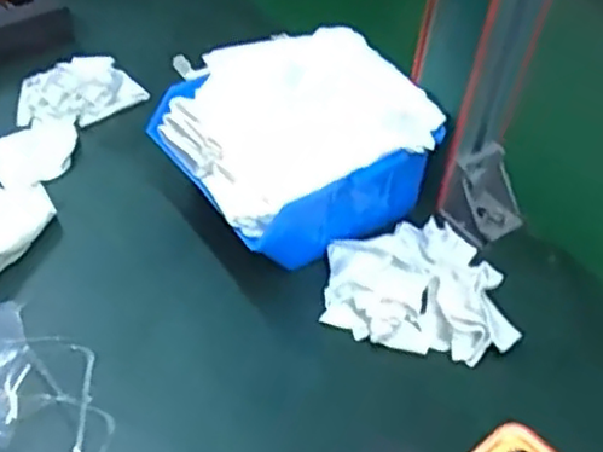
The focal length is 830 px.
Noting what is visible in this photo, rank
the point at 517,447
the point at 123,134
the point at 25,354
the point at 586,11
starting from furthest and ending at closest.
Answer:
the point at 586,11 → the point at 123,134 → the point at 25,354 → the point at 517,447

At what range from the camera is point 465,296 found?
444mm

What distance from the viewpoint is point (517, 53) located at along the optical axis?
45.5cm

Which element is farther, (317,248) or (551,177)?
(551,177)

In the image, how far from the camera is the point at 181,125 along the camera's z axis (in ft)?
1.553

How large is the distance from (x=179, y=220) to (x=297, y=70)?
4.58 inches

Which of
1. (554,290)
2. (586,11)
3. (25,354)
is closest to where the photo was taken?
(25,354)

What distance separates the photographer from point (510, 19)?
0.430 m

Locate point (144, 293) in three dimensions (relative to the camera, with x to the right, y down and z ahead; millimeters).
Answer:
(-89, 38, 466)

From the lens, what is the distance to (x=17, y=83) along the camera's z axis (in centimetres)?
57.7

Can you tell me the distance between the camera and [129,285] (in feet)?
1.534

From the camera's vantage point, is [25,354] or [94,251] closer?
[25,354]

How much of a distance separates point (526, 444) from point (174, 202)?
0.871 feet

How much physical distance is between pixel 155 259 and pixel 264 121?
0.103 meters

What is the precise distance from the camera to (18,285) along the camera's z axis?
45.5 centimetres

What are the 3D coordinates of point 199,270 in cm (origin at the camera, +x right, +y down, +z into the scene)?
(-5.9, 2.6, 48.0)

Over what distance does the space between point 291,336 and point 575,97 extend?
1.808 feet

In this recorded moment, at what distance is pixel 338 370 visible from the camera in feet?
1.429

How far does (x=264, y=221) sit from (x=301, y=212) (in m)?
0.020

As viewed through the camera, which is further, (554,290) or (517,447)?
(554,290)

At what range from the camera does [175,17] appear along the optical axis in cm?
67.0

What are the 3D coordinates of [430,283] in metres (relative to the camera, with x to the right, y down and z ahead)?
(0.071, 0.031, 0.456)

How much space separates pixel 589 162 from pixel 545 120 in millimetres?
63
